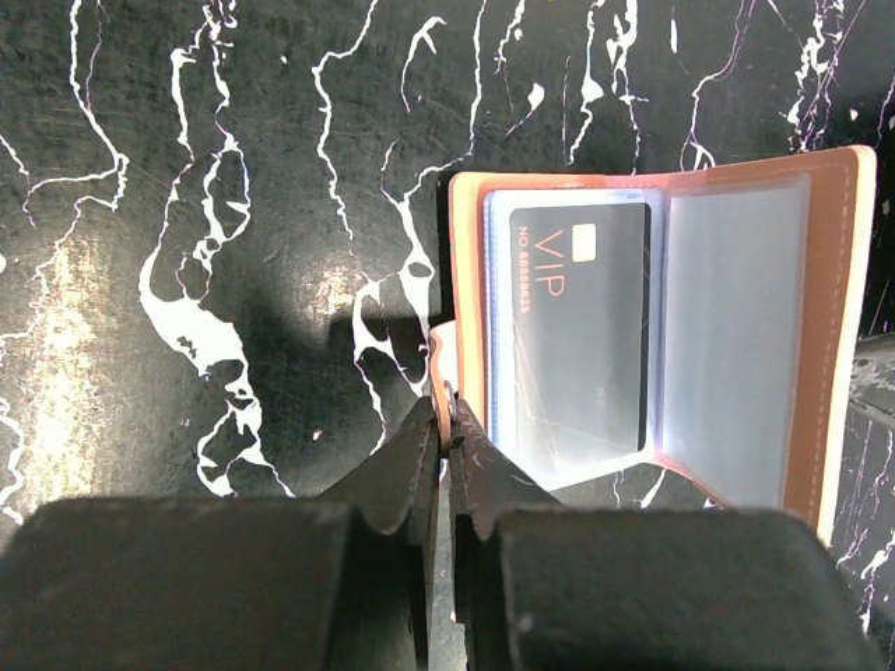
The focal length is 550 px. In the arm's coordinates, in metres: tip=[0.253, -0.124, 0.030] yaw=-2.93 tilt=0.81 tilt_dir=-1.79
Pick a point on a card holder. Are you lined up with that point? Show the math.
Card holder: pixel (765, 243)
Where the gripper would land, going straight down: (414, 393)
Error right in the picture ≈ 0.072 m
Error up in the picture ≈ 0.046 m
Picture right, in the arm's axes = (cos(yaw), sin(yaw)) = (cos(-2.93), sin(-2.93)) = (-0.978, -0.210)
Picture up, in the arm's axes = (-sin(yaw), cos(yaw)) = (0.210, -0.978)
Move = error right * picture right + error up * picture up = 0.072 * (-0.978, -0.210) + 0.046 * (0.210, -0.978) = (-0.061, -0.060) m
Goal = tip + move = (0.253, -0.124) + (-0.061, -0.060) = (0.192, -0.184) m
Distance to move = sqrt((-0.061)^2 + (-0.060)^2) = 0.086 m
Lined up (within 0.02 m)? 0.086 >= 0.02, so no
